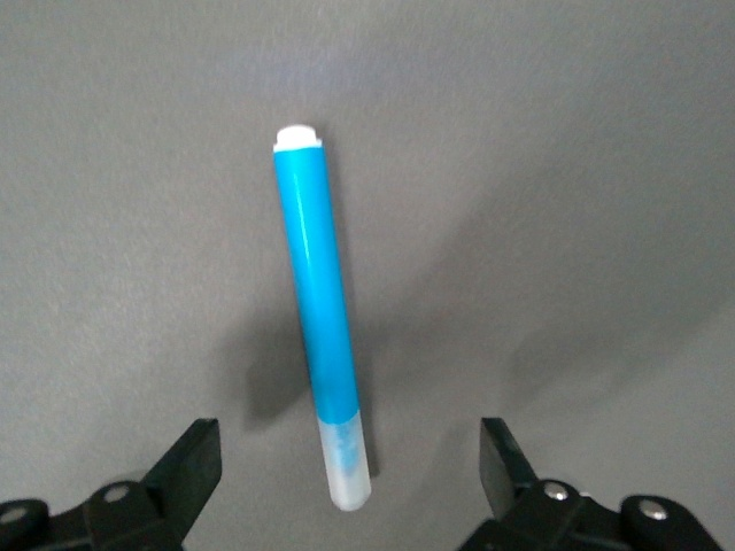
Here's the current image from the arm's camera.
> What is the distance between the camera and the blue marker? It may not be in the frame, in which case answer None.
Around 6 in.
> Is the gap between the camera and the surface at x=464, y=131 smaller than 8.8 in? Write 1 for yes and 0 for no.
1
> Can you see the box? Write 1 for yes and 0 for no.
0
